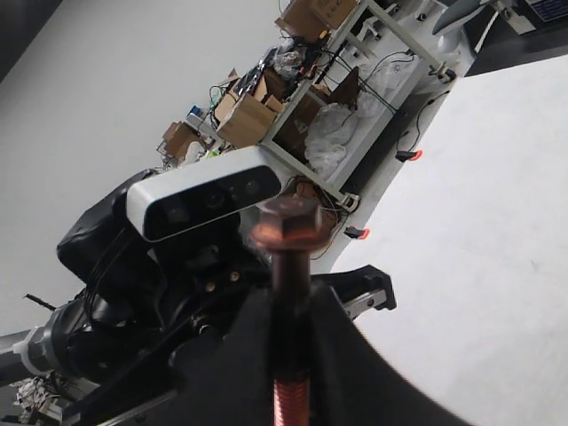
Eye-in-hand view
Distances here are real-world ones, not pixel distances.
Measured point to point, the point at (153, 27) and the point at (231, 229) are 3.35 metres apart.
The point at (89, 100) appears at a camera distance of 3.27 metres.
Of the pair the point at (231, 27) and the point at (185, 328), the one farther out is the point at (231, 27).
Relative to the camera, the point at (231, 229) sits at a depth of 0.28 metres.
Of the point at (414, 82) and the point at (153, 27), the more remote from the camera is the point at (153, 27).
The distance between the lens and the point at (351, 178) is 2.26 metres.
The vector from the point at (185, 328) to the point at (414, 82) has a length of 2.07 metres.
